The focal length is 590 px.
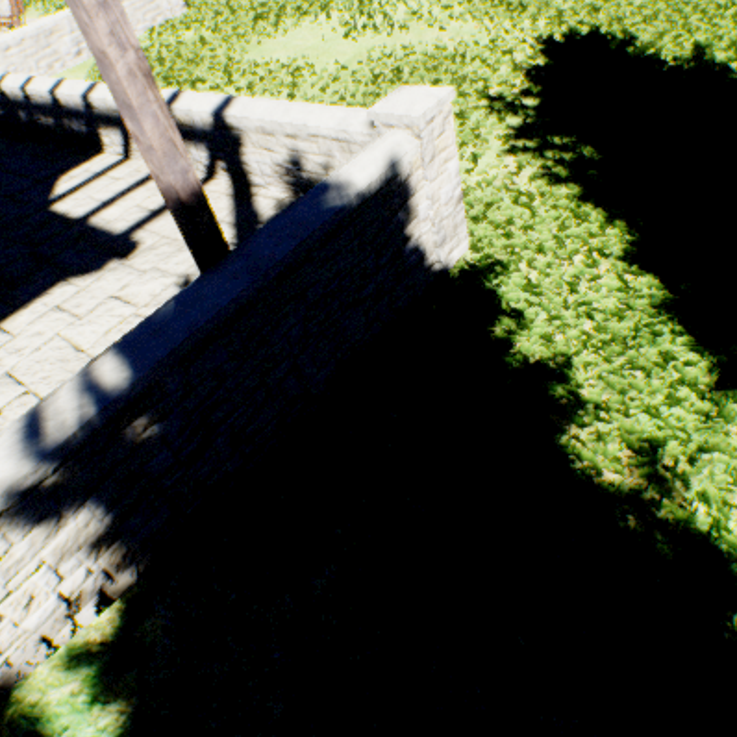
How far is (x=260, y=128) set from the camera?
493cm

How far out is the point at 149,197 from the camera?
5.96m

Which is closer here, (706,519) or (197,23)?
(706,519)

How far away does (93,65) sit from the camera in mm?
10475

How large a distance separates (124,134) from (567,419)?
566 centimetres

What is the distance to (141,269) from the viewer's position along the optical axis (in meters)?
4.99

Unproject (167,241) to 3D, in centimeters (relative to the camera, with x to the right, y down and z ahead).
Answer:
(-181, -117, 523)

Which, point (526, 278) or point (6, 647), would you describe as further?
point (526, 278)

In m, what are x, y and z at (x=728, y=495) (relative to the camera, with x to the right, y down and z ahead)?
(2.13, 0.72, 3.61)

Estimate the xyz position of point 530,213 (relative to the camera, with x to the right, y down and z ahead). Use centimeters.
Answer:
(156, -152, 555)

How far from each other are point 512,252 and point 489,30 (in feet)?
17.8

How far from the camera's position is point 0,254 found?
575 cm

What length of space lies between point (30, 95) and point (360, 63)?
14.9 ft

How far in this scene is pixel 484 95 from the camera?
7.18m

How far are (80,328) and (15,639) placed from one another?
7.85 feet

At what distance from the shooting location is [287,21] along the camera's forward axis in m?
10.4

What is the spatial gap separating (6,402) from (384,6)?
946cm

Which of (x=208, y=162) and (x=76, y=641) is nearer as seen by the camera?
(x=76, y=641)

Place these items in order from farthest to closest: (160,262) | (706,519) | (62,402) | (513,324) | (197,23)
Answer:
(197,23), (160,262), (513,324), (706,519), (62,402)

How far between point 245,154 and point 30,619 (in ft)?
13.2

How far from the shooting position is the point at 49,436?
2.63m

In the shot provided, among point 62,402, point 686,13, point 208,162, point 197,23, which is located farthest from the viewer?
point 197,23

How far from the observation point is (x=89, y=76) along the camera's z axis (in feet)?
32.4
